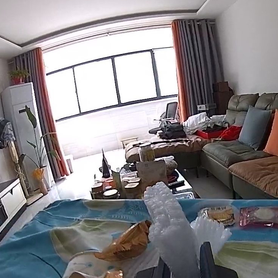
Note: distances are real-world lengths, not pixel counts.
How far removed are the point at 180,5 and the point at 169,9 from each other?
188mm

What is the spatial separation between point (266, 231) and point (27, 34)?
11.451ft

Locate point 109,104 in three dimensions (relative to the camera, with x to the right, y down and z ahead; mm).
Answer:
(-597, -714, 4676)

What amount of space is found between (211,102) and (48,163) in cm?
253.7

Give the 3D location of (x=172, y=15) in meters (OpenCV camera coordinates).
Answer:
(0.389, -1.831, 3.057)

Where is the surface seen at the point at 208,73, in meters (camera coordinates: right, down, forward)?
(0.991, -1.015, 3.336)

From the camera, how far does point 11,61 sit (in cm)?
323.2

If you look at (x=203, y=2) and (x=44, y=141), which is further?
(x=44, y=141)

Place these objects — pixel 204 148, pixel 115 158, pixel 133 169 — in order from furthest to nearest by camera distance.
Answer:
pixel 115 158 > pixel 204 148 > pixel 133 169

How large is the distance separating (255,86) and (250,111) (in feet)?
2.454

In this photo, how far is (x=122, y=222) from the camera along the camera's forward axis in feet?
1.215

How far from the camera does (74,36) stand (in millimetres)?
3315

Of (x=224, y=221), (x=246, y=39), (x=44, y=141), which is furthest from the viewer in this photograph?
(x=44, y=141)

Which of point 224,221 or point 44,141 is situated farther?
point 44,141

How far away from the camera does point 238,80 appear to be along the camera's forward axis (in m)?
2.900

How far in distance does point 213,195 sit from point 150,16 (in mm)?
2608

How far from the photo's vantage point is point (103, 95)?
15.249ft

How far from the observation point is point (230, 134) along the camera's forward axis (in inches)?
85.59

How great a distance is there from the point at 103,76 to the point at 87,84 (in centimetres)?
34.9

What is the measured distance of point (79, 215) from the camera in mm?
437

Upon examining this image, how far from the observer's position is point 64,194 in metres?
2.773

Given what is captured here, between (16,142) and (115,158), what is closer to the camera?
(16,142)

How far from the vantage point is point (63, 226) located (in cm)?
39.6
